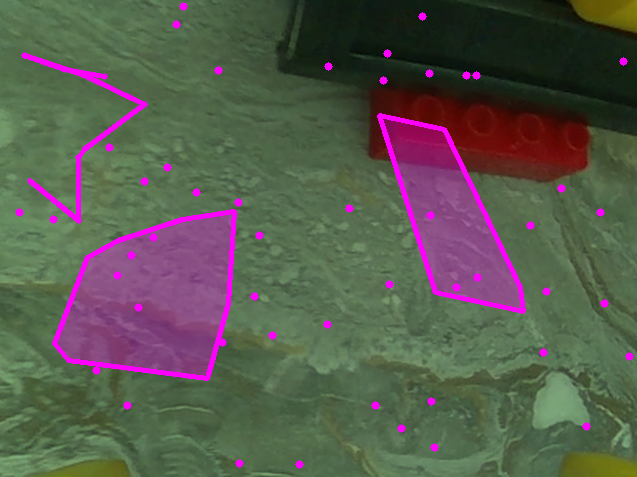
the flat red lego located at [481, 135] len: 6.6 cm.
